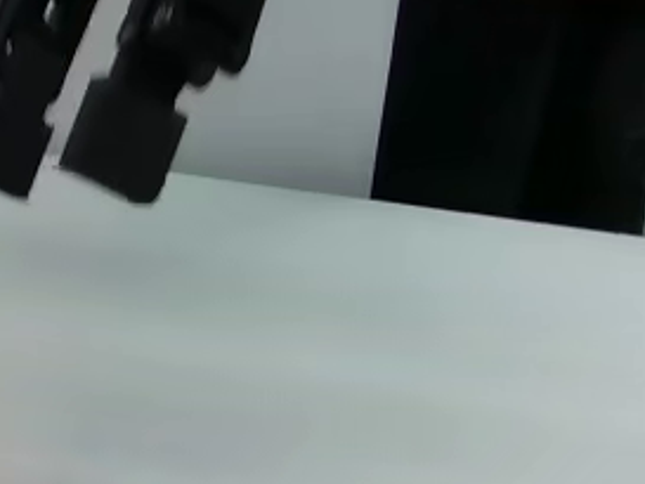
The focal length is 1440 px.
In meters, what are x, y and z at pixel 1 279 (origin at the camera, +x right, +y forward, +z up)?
(-0.139, 0.615, -0.017)

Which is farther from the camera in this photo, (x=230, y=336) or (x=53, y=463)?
(x=230, y=336)

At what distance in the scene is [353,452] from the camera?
504 mm

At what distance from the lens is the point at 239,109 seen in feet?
2.704

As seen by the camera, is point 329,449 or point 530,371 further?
point 530,371

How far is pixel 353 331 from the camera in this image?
0.612m

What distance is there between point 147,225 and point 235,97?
0.137 meters

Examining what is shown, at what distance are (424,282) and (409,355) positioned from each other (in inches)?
3.73

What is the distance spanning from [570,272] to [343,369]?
0.196 meters

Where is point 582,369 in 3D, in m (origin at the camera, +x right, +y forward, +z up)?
(0.105, 0.609, -0.052)

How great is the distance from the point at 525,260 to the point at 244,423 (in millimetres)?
263

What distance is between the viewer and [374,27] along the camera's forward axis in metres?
0.808

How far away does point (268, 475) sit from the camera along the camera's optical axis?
0.477 m

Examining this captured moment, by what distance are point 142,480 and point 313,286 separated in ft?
0.695

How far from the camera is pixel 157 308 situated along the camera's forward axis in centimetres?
60.7

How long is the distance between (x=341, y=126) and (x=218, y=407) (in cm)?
33.4

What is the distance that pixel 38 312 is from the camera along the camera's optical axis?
0.583 meters

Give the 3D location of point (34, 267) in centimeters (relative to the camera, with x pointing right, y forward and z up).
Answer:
(-12.8, 63.3, -1.2)

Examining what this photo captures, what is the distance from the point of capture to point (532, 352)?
61.9cm

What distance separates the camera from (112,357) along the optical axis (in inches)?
21.73
